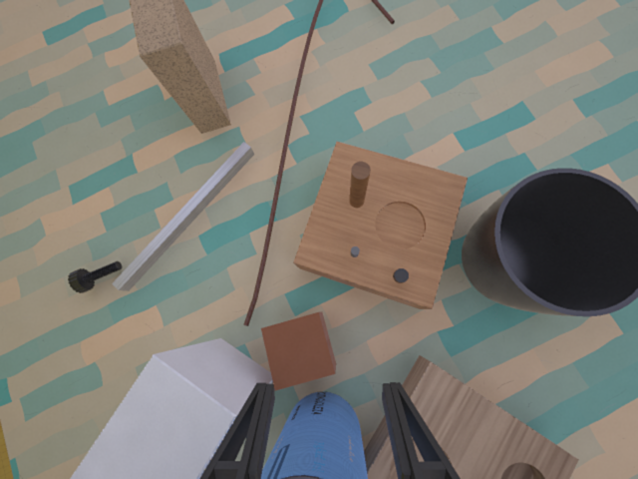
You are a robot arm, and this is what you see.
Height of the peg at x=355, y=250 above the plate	0.5 inches
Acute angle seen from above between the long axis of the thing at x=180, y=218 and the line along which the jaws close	49°
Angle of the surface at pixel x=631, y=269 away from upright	1°
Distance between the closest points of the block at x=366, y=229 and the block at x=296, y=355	1.0 inches
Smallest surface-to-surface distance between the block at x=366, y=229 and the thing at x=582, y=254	0.5 inches
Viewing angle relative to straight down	13°
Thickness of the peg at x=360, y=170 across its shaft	0.4 inches
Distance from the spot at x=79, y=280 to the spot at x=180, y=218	3.6 inches
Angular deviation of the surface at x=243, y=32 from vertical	90°
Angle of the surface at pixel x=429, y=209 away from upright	90°
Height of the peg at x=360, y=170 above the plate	2.1 inches
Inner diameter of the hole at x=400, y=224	1.4 inches
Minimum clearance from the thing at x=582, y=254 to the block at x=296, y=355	4.4 inches
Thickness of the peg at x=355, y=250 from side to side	0.2 inches
